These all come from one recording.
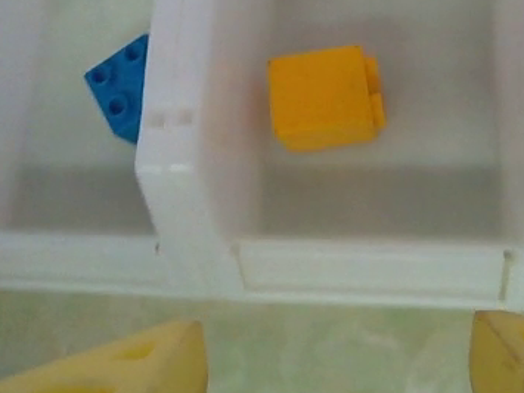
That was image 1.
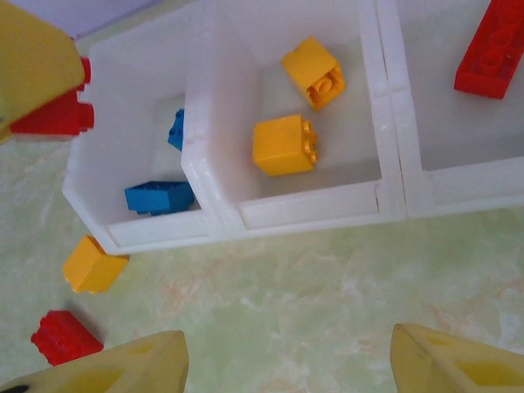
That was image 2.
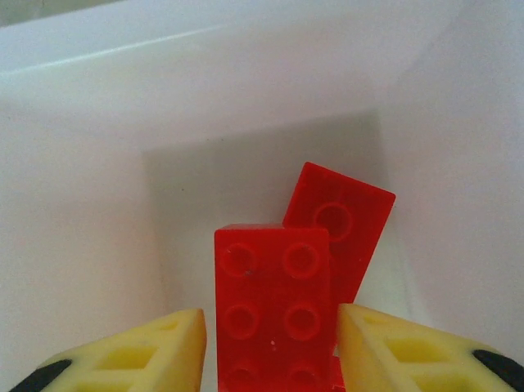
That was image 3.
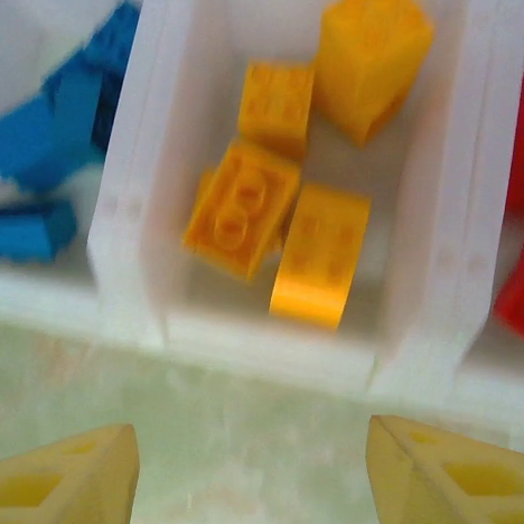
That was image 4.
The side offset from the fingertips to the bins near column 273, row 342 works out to 1.1 cm right.
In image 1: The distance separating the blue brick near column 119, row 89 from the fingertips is 16.8 cm.
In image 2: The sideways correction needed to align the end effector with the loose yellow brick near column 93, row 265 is 16.3 cm left.
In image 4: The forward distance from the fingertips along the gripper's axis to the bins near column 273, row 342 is 8.4 cm.
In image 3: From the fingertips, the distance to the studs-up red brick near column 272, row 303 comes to 1.1 cm.
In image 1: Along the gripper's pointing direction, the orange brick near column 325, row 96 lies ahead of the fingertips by 13.5 cm.
